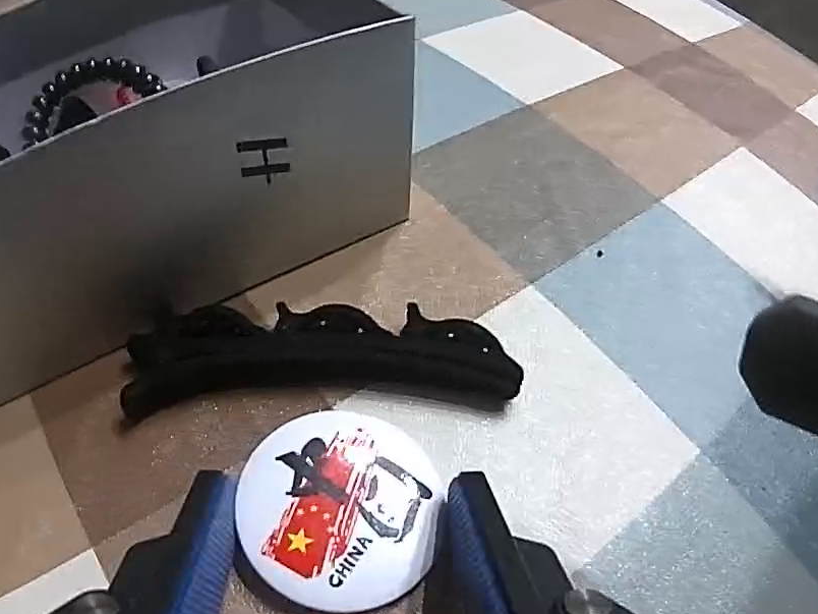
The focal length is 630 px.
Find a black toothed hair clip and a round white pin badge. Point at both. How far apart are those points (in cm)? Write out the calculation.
Black toothed hair clip: pixel (212, 349), depth ≈ 14.1 cm
Round white pin badge: pixel (341, 496), depth ≈ 12.1 cm
Difference across the image ≈ 4.1 cm
Depth difference = 14.1 - 12.1 = 2.0 cm
Total distance = sqrt(difference across the image^2 + depth difference^2) = sqrt(4.1^2 + 2.0^2) = 4.6 cm
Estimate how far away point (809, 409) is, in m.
0.068
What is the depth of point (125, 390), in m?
0.138
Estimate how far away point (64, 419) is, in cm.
14.4
